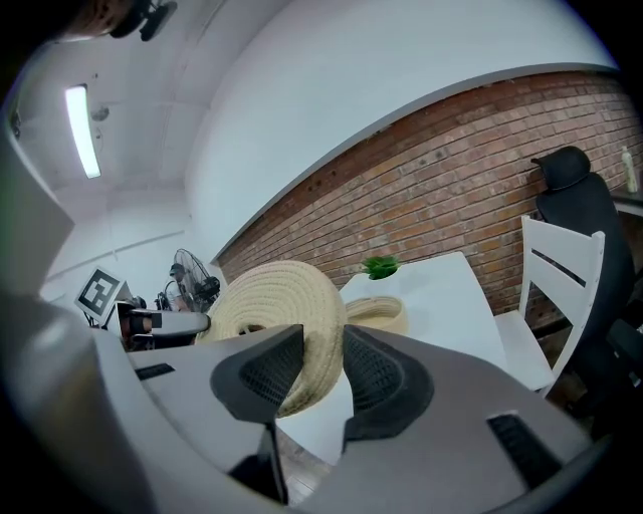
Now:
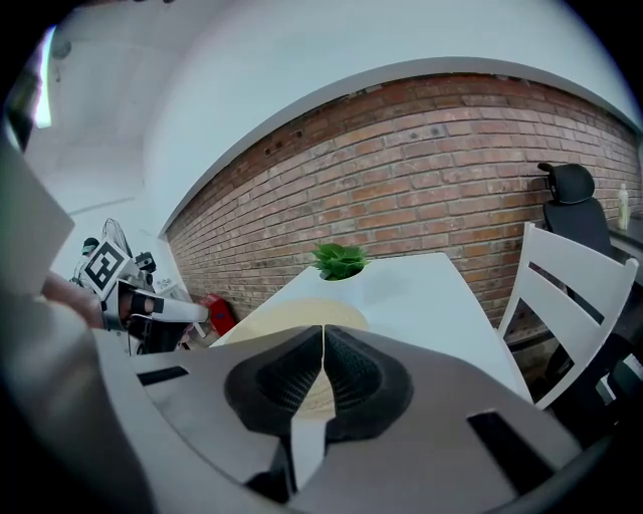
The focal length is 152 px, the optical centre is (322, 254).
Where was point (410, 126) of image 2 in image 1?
[418, 155]
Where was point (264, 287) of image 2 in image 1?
hidden
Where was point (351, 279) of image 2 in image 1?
[387, 279]
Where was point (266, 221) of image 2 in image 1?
[315, 243]
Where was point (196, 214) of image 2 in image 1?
[249, 242]
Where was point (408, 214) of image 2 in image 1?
[428, 225]
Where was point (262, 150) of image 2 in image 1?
[305, 188]
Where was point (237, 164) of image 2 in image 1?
[285, 200]
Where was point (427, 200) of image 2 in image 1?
[441, 211]
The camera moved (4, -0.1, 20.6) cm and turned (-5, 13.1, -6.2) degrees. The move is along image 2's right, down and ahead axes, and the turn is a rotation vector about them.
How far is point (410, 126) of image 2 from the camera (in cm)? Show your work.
In image 1: (418, 155)
Lens distortion: too large to triangulate
Depth: about 41.9 cm
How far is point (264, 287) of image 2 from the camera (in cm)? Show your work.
In image 1: hidden, so can't triangulate
Depth: about 100.4 cm
